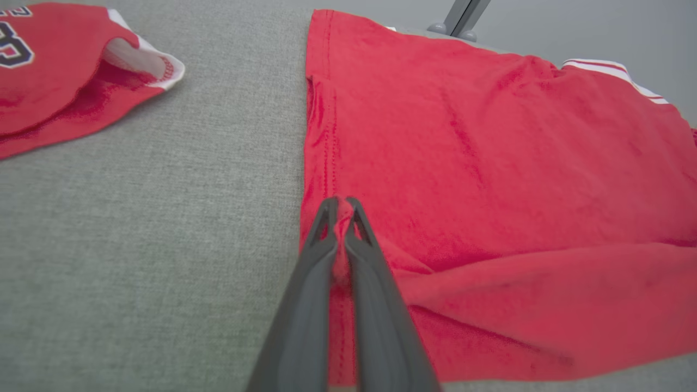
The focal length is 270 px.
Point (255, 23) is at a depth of 210 mm.
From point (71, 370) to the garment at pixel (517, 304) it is 185 mm.
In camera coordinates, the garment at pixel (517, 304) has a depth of 127 mm.
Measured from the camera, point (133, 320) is 98 mm away.
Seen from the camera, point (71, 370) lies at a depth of 88 mm.
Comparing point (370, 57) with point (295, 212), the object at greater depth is point (370, 57).
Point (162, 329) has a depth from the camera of 99 mm.
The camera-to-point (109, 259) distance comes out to 106 mm.
